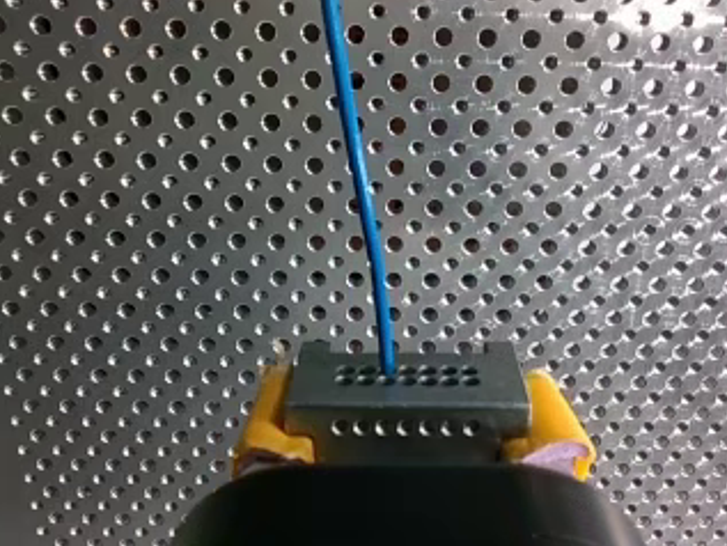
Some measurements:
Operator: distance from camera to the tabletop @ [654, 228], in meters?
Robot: 0.351 m
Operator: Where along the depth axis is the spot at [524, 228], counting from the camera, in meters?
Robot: 0.350 m
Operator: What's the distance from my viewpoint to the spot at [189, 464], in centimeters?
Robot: 41.4 cm
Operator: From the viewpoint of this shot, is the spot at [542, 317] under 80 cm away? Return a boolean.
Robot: true
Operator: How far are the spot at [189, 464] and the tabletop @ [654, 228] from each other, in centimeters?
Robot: 29.5 cm
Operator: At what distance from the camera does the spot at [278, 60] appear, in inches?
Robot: 12.7 in
